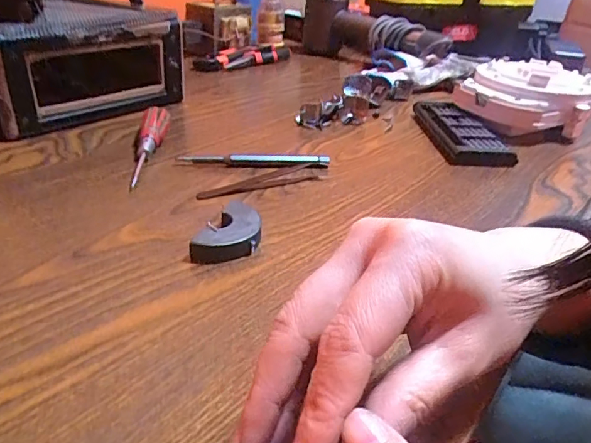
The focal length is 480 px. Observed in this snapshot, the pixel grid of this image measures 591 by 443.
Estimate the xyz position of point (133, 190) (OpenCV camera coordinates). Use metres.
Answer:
(-0.130, -0.025, 0.387)

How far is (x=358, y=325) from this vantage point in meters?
0.141

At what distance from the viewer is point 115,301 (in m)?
0.274

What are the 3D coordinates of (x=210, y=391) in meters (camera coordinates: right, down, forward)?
(-0.039, 0.079, 0.224)

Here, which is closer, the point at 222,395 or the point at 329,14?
the point at 222,395

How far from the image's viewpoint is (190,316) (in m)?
0.268

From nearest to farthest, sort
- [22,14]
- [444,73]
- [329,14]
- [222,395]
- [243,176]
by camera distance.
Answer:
[222,395] < [243,176] < [22,14] < [444,73] < [329,14]

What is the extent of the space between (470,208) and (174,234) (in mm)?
235

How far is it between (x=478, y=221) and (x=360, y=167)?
0.408 ft

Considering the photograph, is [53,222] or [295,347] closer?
[295,347]

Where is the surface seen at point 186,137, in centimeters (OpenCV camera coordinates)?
(-11.2, -8.6, 49.5)

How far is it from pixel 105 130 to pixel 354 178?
0.260 meters

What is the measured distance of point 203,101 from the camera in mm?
598

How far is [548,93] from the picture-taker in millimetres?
523

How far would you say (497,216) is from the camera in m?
0.389

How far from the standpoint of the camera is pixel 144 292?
282 millimetres

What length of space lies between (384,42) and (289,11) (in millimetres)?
253

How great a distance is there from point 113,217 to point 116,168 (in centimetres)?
8.9

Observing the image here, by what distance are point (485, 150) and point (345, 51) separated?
17.76 inches

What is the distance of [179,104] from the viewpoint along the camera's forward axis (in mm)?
577

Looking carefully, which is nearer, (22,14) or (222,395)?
(222,395)

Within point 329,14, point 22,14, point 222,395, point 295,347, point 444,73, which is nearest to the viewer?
point 295,347

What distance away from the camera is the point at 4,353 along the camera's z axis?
235mm
